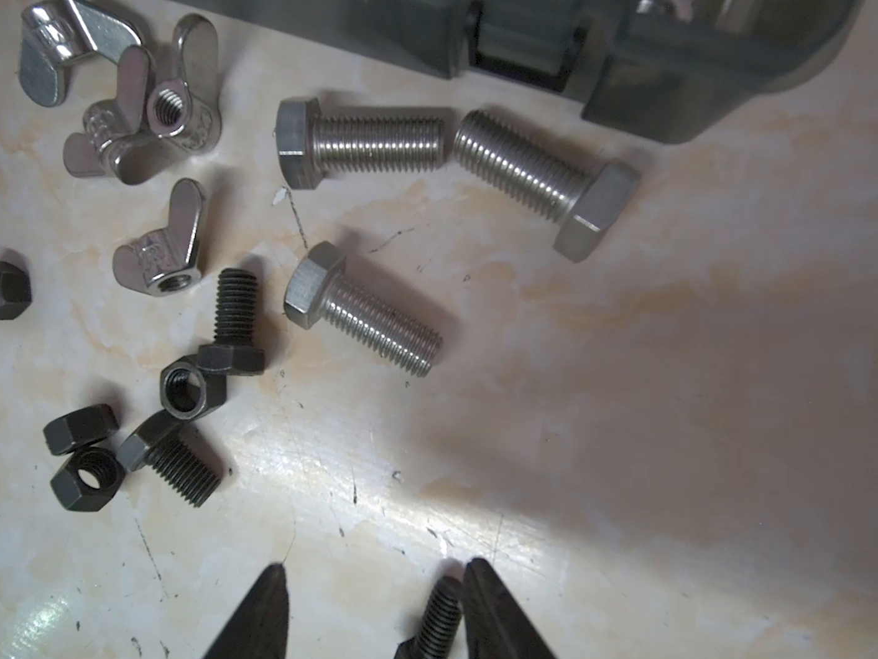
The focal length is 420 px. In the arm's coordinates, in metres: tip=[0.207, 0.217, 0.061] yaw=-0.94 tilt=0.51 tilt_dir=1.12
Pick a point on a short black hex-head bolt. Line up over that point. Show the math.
Short black hex-head bolt: pixel (231, 356)
Spot straight below the gripper: (420, 505)
Gap right in the image ≈ -0.057 m
Gap up in the image ≈ 0.049 m
Image right, in the arm's axes = (cos(yaw), sin(yaw)) = (cos(-0.94), sin(-0.94)) = (0.590, -0.808)
Image up, in the arm's axes = (-sin(yaw), cos(yaw)) = (0.808, 0.590)
Move = gap right * image right + gap up * image up = -0.057 * (0.590, -0.808) + 0.049 * (0.808, 0.590) = (0.006, 0.075) m
Goal = tip + move = (0.207, 0.217) + (0.006, 0.075) = (0.213, 0.292) m
Length of the move = sqrt(0.006^2 + 0.075^2) = 0.075 m
Lined up already (within 0.02 m)? 0.075 >= 0.02, so no
